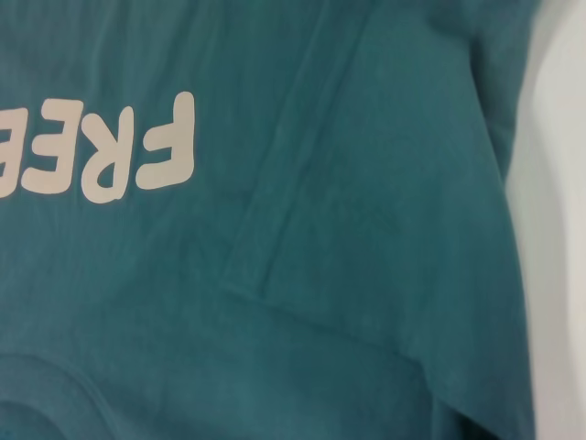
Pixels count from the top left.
<question>Please report the distance between the lens and the surface at <561, 15>. (in cm) Roughly is fine. Answer in a sentence.</question>
<answer>It's 22 cm away.</answer>
<question>Is the point at <276, 183> or the lettering at <102, 151> the nearer one? Answer in a sentence.</question>
<answer>That would be the point at <276, 183>.</answer>
<question>what depth is the surface at <115, 66> at
(in cm) Roughly is fine. Answer in a sentence.</question>
<answer>The surface at <115, 66> sits about 31 cm away.</answer>
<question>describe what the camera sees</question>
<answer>A teal garment with pale printed letters lies on a white surface, with its sleeve lying across the fabric and part of the neckline at the lower left.</answer>
<question>Which is nearer to the camera, would you say: the surface at <115, 139> or the surface at <553, 69>? Answer in a sentence.</question>
<answer>It's the surface at <553, 69>.</answer>
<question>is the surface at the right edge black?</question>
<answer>no, it's white</answer>
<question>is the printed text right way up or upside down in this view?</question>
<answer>upside down</answer>
